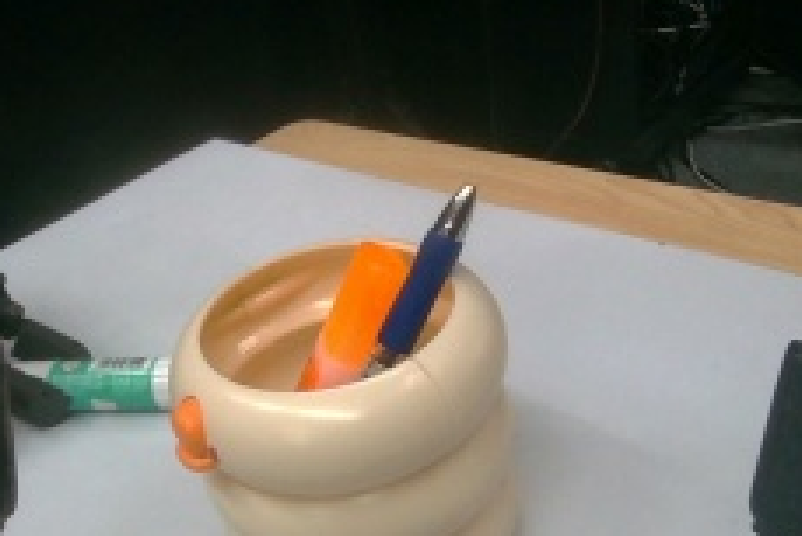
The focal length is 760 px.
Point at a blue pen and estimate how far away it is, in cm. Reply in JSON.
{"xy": [443, 246], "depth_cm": 22.0}
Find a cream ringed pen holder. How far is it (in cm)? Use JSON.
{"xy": [358, 471], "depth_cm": 19.8}
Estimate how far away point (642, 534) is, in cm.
25.6
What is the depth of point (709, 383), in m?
0.304
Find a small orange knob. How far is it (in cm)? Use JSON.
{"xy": [194, 453], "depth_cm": 21.3}
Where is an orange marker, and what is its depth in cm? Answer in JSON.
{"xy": [379, 264], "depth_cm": 24.2}
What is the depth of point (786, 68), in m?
1.715
